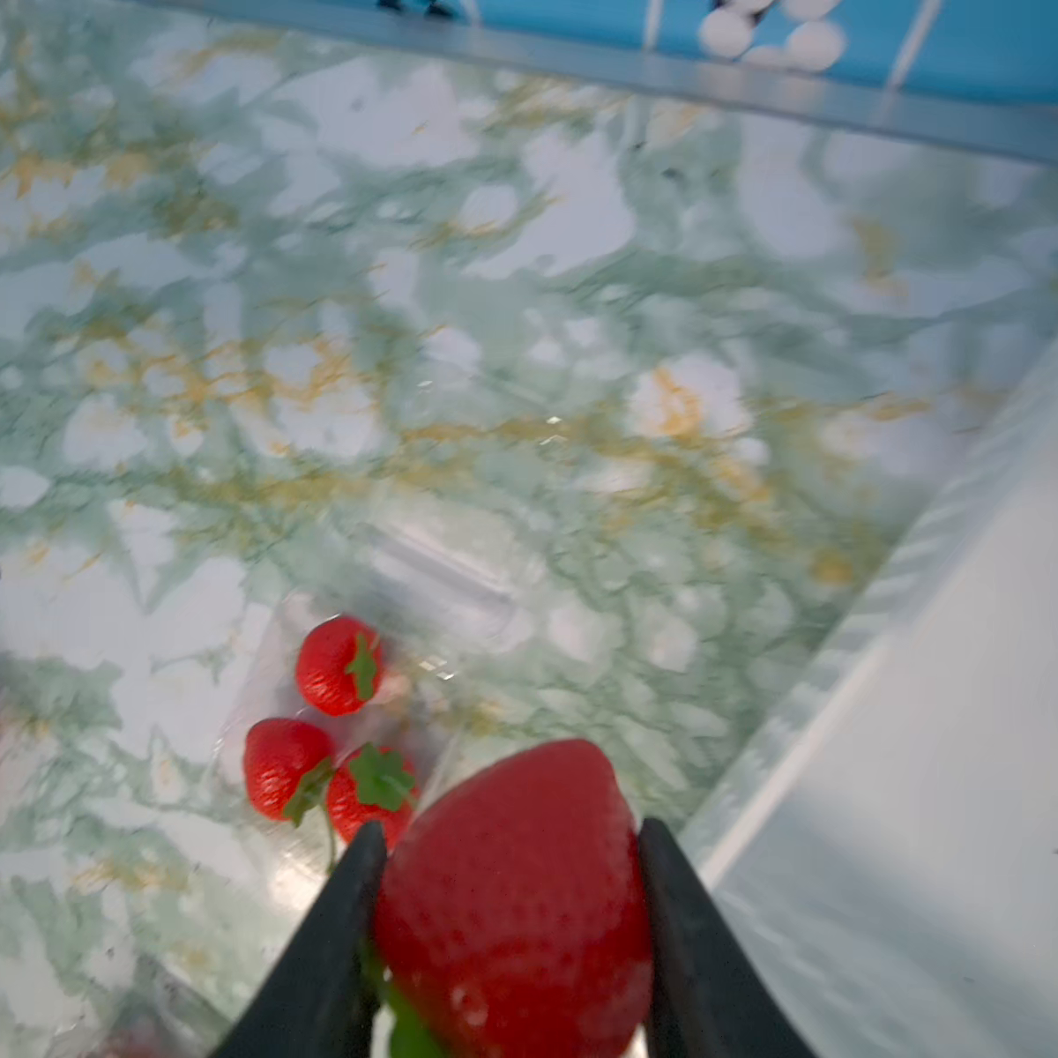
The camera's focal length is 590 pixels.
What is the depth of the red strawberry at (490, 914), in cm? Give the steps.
Actual size ≈ 3.5 cm
Edge pixels: (373, 933), (642, 890)
Size in pixels = √((642 − 373)² + (933 − 890)²) = 272 px
Distance from the camera = focal length × actual size ÷ size in pixels = 590 × 3.5 ÷ 272 = 7.6 cm
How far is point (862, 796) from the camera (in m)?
0.226
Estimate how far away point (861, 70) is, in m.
0.275
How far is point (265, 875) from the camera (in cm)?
27.6
